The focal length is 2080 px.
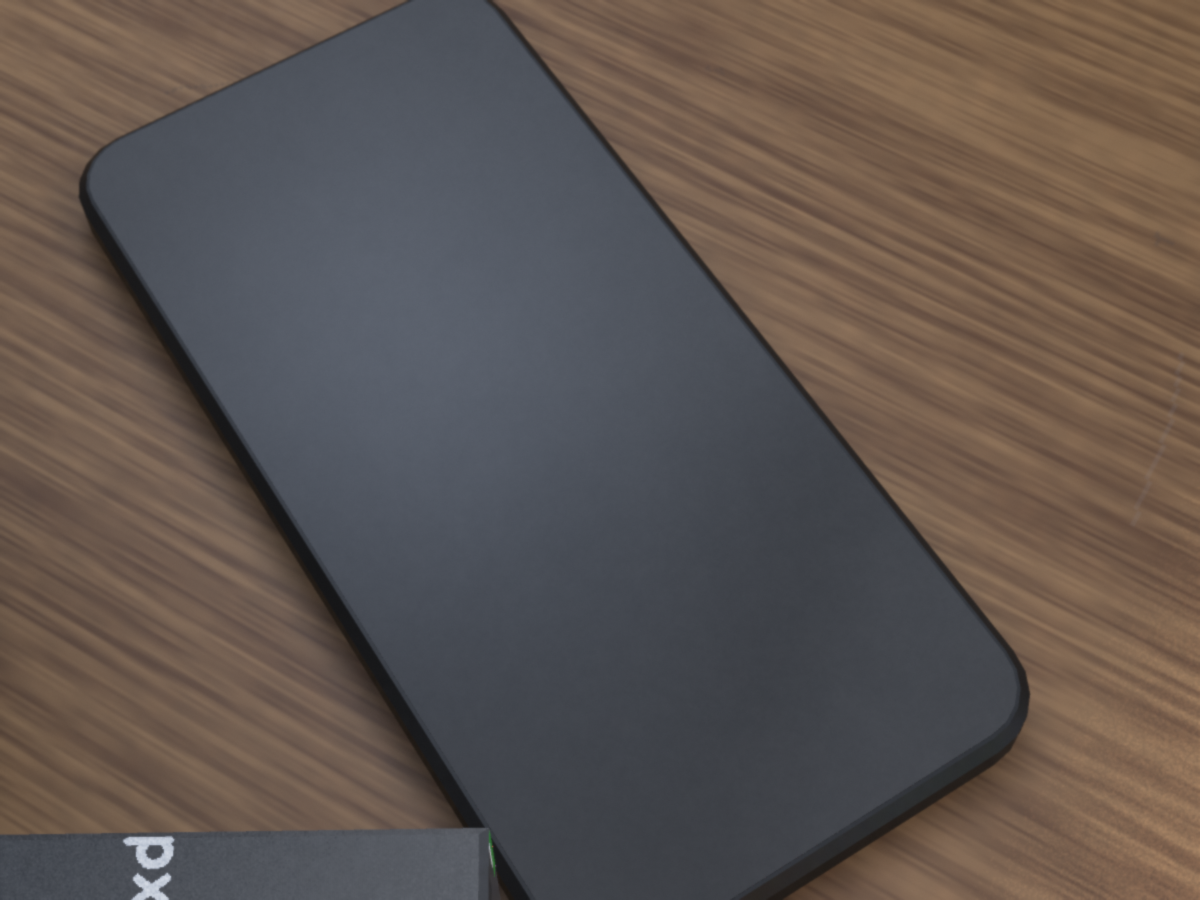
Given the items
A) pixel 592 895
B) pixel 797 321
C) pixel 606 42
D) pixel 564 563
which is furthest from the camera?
pixel 606 42

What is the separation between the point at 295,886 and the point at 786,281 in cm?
16.3

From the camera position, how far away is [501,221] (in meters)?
0.31

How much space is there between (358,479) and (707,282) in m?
0.06

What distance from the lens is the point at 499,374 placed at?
29.7 centimetres

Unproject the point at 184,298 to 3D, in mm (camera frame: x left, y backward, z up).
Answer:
(61, -304, 22)

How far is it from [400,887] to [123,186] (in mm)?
169

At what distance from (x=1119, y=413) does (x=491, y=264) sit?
0.309ft

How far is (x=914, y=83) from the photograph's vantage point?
333 millimetres

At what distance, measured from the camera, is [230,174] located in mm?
315

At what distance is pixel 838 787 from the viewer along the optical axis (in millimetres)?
267

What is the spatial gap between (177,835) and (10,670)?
117 millimetres

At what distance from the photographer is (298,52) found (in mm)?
328

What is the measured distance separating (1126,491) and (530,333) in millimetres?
88

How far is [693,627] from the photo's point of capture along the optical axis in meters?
0.28

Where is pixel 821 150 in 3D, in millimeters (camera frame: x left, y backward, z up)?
(-35, -327, 47)

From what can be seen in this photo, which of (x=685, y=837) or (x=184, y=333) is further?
(x=184, y=333)

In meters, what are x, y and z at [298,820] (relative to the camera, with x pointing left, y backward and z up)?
(0.040, -0.273, -0.049)

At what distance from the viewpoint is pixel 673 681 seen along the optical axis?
10.78 inches

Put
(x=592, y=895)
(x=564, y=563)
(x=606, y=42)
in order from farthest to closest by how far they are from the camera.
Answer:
(x=606, y=42), (x=564, y=563), (x=592, y=895)

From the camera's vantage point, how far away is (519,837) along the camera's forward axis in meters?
0.26

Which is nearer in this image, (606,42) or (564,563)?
(564,563)

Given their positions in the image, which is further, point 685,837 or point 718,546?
point 718,546
